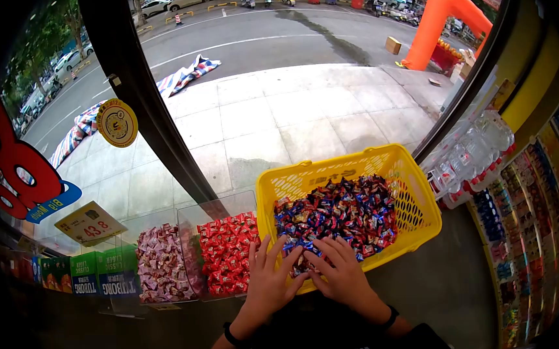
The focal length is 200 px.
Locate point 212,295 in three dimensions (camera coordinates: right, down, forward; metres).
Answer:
(-0.220, 0.387, 0.530)

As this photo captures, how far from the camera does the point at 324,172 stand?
21.58 inches

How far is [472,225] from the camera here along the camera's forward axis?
1.710m

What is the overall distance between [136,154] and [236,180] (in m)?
1.438

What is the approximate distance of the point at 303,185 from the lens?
23.15 inches

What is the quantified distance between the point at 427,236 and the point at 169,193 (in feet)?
6.786

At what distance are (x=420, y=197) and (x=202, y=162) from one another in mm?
1959

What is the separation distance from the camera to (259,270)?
34.6cm

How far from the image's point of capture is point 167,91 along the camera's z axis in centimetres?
320.6

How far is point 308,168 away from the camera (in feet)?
1.710

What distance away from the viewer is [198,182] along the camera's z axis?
2.001 feet

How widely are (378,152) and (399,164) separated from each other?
0.095 m

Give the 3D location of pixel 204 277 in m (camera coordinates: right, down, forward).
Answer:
(-0.252, 0.340, 0.559)

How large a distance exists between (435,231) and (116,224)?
1039mm

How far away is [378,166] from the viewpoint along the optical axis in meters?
0.605

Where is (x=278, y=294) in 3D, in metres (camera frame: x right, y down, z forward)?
(-0.004, 0.219, 0.316)

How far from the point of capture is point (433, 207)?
1.437 ft

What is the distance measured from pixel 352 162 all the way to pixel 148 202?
1.920 meters
